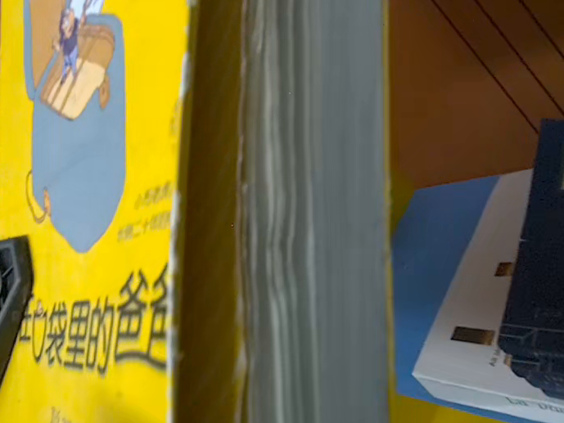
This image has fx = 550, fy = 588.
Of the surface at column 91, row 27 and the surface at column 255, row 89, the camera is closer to the surface at column 255, row 89.
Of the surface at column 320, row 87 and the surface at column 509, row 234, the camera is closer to the surface at column 320, row 87.
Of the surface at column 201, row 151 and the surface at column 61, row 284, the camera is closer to the surface at column 201, row 151.
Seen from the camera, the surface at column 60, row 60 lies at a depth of 13.9 centimetres.
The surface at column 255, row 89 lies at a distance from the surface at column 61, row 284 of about 7.8 centimetres.
